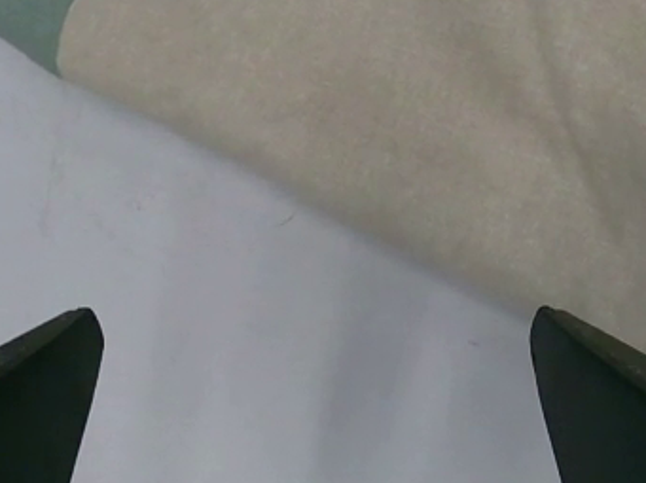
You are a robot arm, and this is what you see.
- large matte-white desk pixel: (186, 438)
